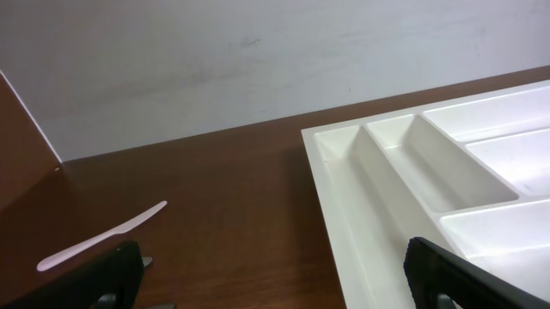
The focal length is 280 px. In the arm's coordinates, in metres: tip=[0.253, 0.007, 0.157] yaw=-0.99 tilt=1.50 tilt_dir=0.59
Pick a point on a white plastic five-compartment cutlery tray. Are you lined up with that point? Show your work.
White plastic five-compartment cutlery tray: at (432, 170)
Where the gripper would land if lowered vertically: below the picture
Error right in the picture: about 0.177 m
Error up in the picture: about 0.242 m
Picture right, in the arm's axes = (cos(yaw), sin(yaw)) = (cos(-0.99), sin(-0.99)) = (0.549, -0.836)
Picture up, in the arm's axes = (-sin(yaw), cos(yaw)) = (0.836, 0.549)
Move = error right * picture right + error up * picture up = 0.177 * (0.549, -0.836) + 0.242 * (0.836, 0.549) = (0.299, -0.015) m
New position = tip + move = (0.253, 0.007) + (0.299, -0.015) = (0.552, -0.008) m
Distance to move = sqrt(0.299^2 + (-0.015)^2) = 0.299 m
Lined up (within 0.02 m)? 0.299 >= 0.02, so no
